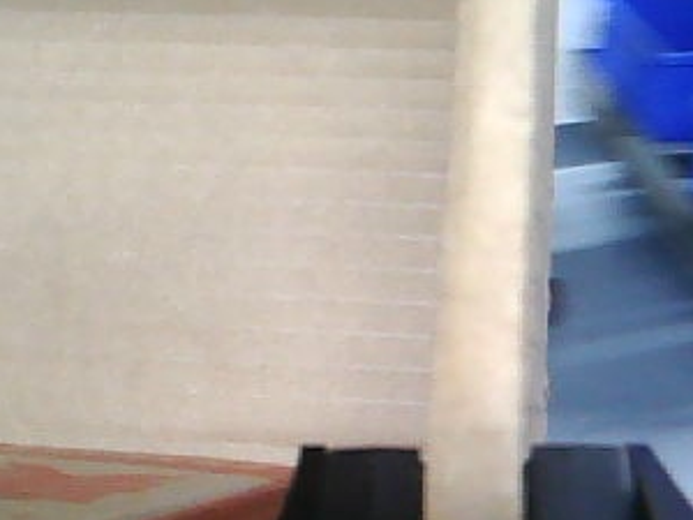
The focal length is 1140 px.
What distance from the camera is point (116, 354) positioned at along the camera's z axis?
0.313m

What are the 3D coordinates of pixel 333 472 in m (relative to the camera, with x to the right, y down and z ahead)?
(-0.001, 0.019, 0.104)

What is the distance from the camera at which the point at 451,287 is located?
105 mm

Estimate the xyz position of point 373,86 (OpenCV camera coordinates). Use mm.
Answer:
(7, -47, 306)

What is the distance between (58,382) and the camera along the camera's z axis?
1.031 ft

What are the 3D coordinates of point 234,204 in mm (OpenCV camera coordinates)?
(-30, -15, 311)

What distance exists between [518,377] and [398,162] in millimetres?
210

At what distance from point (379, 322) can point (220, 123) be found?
6.9 centimetres

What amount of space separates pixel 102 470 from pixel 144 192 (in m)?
0.080

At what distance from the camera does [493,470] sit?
94 mm

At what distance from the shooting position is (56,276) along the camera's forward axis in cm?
32.0

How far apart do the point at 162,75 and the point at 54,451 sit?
0.103 metres

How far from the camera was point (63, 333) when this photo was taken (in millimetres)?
318

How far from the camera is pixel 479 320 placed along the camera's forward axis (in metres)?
0.102

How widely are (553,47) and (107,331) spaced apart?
0.218m

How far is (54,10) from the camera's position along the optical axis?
0.301 metres

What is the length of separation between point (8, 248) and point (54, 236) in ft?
0.042

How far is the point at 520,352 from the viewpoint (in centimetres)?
10.0
